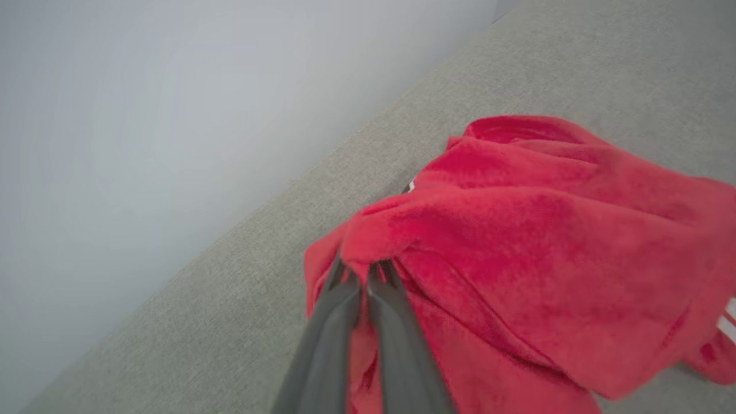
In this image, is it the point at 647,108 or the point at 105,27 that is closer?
the point at 105,27

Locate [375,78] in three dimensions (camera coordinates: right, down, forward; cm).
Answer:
(1.2, -16.2, 37.3)

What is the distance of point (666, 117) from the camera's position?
230 millimetres

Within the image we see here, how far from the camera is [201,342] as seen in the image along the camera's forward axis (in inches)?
8.07

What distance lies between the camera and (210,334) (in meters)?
0.206

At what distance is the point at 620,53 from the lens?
27.6 centimetres

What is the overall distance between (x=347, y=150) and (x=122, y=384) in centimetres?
25.6

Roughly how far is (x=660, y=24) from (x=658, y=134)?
18.1 cm

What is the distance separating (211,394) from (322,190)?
169 mm

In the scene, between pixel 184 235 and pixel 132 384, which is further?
pixel 184 235

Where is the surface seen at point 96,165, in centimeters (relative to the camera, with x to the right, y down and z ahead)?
(-23.6, -3.0, 23.9)

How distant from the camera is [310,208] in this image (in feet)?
0.802

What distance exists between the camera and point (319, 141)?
0.387 metres

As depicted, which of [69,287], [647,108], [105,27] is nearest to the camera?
[105,27]

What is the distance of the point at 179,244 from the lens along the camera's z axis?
1.156 feet

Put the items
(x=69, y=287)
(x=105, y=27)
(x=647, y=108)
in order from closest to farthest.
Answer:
(x=105, y=27)
(x=647, y=108)
(x=69, y=287)

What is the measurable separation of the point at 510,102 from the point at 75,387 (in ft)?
1.441

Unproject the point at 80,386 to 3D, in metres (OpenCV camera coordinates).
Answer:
(-0.224, 0.146, 0.206)

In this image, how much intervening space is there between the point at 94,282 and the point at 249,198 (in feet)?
0.639

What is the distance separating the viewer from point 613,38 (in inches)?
11.35

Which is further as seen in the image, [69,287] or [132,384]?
[69,287]

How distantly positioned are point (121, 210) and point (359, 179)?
24.3 cm

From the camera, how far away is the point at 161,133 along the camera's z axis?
10.15 inches
